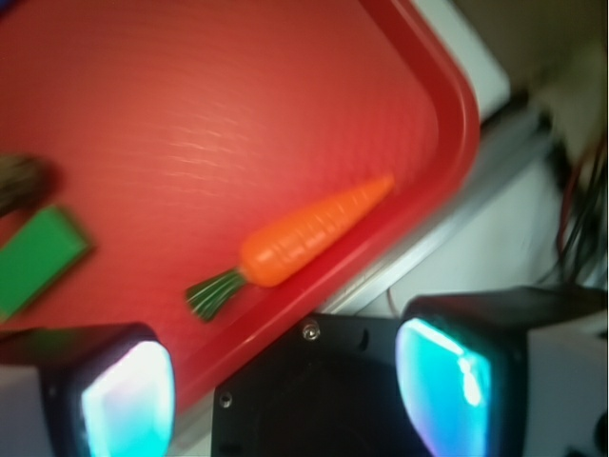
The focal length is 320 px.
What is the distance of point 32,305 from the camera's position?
0.177m

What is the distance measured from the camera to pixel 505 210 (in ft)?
0.660

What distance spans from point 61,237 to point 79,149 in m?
0.053

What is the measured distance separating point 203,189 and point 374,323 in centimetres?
12.5

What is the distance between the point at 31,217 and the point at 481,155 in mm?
282

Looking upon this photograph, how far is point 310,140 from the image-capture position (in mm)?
191

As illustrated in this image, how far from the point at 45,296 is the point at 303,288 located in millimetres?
154

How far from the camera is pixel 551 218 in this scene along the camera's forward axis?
0.671 feet

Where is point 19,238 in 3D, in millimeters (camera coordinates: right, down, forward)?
(-152, 3, 166)

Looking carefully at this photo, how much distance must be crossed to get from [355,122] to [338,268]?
0.300 feet

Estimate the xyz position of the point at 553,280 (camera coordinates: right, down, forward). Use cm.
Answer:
(18.4, 3.3, 20.5)

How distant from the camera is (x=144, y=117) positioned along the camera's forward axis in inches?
7.14

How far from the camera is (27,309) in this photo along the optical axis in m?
0.176

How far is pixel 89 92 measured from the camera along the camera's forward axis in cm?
17.8

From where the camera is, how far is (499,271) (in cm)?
20.1

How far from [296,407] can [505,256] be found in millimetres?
165

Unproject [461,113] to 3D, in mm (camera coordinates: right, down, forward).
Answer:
(105, -73, 186)

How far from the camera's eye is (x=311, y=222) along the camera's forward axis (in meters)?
0.177
